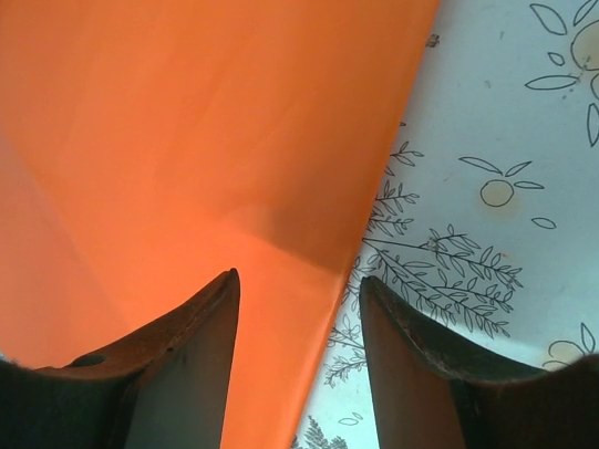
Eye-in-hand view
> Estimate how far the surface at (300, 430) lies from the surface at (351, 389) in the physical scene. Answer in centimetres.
About 4.1 cm.
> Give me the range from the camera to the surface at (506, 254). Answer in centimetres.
About 12.5 cm.
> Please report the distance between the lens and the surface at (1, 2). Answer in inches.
About 7.7 in.
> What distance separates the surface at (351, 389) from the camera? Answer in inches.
About 6.7 in.
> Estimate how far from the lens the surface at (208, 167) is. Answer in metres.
About 0.164 m.
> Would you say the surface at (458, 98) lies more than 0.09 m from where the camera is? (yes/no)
Yes.
